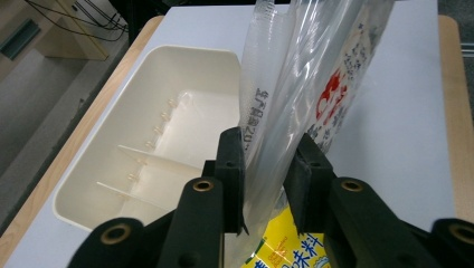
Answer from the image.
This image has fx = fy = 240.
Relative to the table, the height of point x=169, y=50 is 8.6 cm.
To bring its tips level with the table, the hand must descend 18.3 cm.
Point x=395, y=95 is 0.0 cm above the table.
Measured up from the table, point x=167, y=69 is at 6.1 cm.
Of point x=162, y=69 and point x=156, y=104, point x=156, y=104 is lower.
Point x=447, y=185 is 0.0 cm above the table.
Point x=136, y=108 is 6.3 cm above the table.
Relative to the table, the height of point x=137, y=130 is 4.4 cm.
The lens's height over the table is 28.5 cm.
